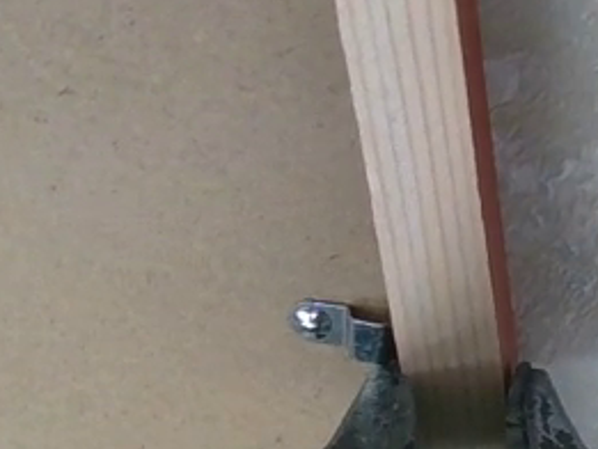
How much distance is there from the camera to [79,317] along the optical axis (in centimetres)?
17.3

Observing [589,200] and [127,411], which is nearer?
[589,200]

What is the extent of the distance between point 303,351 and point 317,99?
0.045 meters

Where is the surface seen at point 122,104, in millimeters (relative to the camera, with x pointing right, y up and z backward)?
(-24, 17, -150)

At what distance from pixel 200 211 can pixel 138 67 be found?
2.4 cm

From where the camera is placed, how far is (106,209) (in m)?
0.160

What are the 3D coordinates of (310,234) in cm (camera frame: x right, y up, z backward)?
(0.2, -0.2, -15.3)

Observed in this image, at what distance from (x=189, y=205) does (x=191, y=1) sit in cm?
3.2

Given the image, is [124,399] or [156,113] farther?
[124,399]

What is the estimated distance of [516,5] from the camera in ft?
0.416

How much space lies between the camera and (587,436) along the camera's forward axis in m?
0.160

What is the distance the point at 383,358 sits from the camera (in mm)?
159

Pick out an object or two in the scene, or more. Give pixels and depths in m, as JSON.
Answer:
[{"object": "small metal clip", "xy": [333, 324], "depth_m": 0.160}]

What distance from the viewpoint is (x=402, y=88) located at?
116mm

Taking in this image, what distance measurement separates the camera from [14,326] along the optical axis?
177mm

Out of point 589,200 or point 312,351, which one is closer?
point 589,200

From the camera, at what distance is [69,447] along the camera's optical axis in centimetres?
19.0
